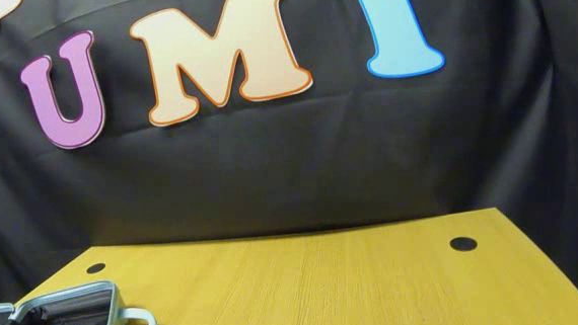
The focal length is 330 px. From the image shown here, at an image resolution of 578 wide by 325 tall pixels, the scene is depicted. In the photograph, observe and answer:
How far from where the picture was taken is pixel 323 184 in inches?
28.86

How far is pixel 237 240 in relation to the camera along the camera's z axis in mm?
776

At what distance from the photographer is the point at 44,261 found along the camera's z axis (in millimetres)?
839

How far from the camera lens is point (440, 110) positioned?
68.5 cm

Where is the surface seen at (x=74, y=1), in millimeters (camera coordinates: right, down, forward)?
(-592, -571, 700)

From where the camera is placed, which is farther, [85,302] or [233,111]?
[233,111]

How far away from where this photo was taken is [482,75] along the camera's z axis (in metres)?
0.665

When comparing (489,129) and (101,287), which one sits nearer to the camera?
(101,287)

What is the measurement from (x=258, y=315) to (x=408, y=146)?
19.97 inches

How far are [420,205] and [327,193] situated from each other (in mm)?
229

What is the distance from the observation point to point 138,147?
73.1 centimetres

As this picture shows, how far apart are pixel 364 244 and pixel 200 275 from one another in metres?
0.357

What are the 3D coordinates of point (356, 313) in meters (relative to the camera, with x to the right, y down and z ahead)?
(0.112, 0.261, 0.453)

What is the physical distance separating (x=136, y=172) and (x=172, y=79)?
0.273 m

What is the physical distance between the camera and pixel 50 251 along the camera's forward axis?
83.1cm

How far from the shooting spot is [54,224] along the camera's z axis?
80.9cm

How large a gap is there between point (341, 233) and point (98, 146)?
0.648 metres

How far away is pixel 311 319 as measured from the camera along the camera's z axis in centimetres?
45.5

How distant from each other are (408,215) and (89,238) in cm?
88.6

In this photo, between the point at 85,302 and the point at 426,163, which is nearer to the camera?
the point at 85,302

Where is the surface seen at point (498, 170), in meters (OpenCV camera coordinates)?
(0.531, 0.002, 0.711)
